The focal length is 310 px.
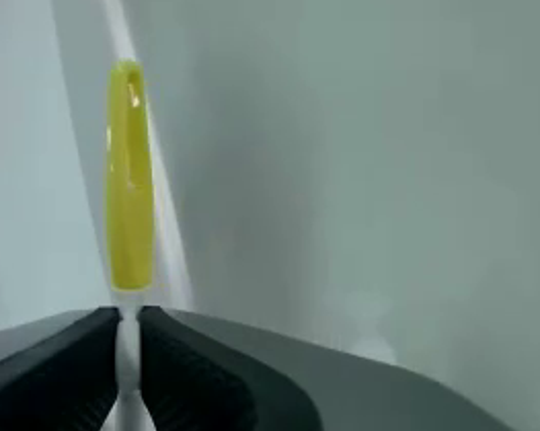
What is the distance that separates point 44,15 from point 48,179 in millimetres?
359

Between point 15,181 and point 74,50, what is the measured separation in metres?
0.409

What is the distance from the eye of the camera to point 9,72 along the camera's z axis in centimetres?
53.1

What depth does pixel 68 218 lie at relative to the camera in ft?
1.655

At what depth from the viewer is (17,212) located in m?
0.626

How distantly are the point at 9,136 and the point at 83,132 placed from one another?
362 millimetres

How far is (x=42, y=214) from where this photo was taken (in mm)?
555

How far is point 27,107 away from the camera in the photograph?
0.510m

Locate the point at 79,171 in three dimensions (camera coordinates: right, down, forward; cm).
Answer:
(-32.1, -6.8, 45.7)

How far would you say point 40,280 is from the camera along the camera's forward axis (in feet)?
2.055

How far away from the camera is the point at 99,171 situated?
474mm

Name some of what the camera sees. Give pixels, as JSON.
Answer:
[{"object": "brush", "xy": [128, 171]}]

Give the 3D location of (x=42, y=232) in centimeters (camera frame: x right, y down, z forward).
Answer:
(-49.6, 6.1, 57.3)

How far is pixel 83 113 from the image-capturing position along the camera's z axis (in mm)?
452
